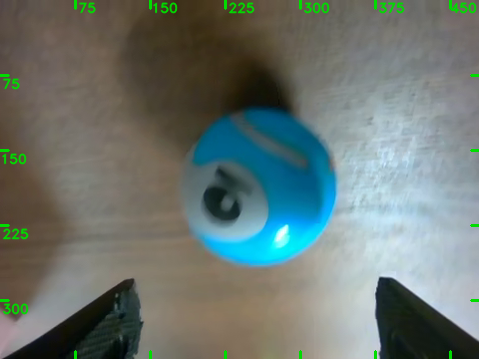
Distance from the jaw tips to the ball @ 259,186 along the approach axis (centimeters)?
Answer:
In the gripper's forward direction, the gap from the tips to the ball @ 259,186 measures 2.0 cm.
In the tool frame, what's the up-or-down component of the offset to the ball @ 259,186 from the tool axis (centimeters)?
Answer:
Relative to where the jaws point in the wrist view, the ball @ 259,186 is 2.6 cm up.
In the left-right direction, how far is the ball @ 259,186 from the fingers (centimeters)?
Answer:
The left/right gap between the gripper fingers and the ball @ 259,186 measures 0.3 cm to the right.
